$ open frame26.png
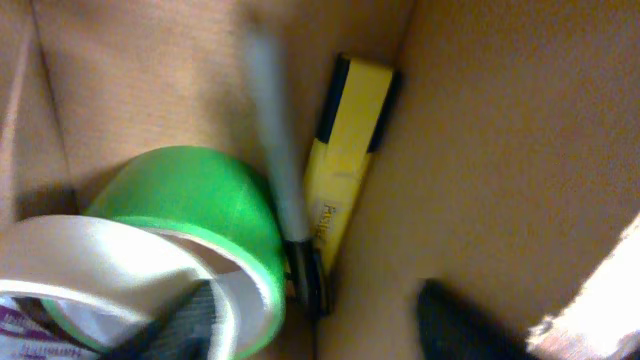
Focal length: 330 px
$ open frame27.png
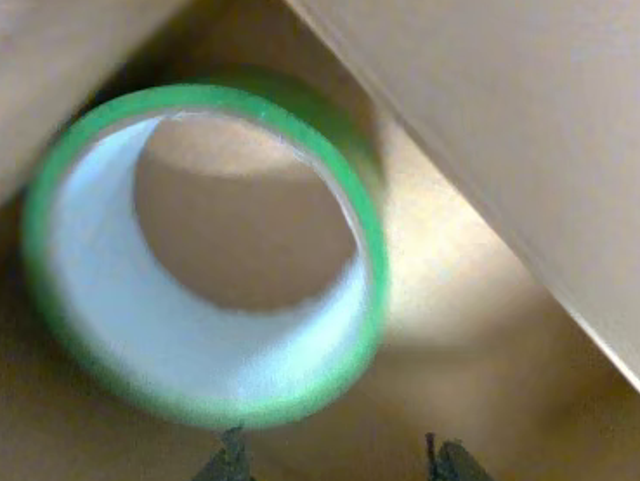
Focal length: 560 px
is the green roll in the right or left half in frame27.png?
Left

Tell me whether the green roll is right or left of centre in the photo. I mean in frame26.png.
Left

